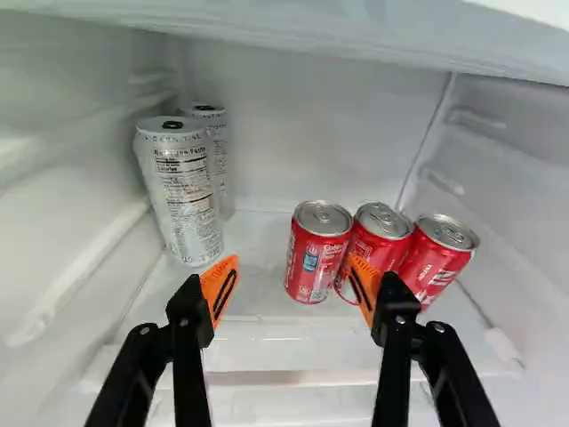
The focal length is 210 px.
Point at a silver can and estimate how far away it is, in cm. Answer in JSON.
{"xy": [172, 146], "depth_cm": 17.6}
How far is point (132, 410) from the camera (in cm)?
8.5
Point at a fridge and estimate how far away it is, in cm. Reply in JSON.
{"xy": [420, 107], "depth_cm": 30.1}
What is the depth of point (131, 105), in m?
0.194
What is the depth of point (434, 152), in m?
0.330
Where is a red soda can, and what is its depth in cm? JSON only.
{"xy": [321, 222], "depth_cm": 18.9}
